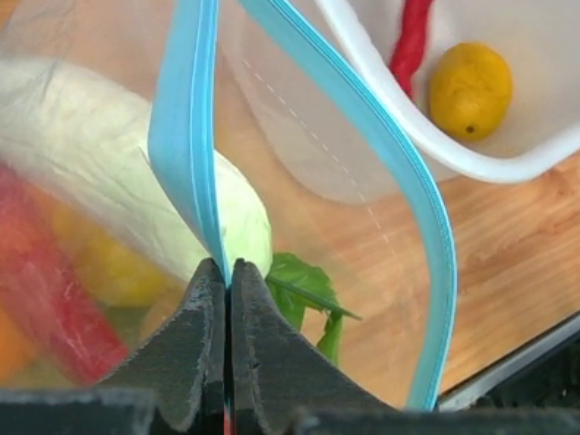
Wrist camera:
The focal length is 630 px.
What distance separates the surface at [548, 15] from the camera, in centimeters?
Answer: Looks like 49.7 centimeters.
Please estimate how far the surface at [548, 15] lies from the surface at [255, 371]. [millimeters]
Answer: Best guess: 491 millimeters.
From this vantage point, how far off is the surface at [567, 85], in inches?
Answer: Around 18.9 inches.
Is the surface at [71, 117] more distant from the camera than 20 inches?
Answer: nope
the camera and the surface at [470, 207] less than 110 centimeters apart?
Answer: yep
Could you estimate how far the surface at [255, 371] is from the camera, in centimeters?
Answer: Maybe 8.5 centimeters.
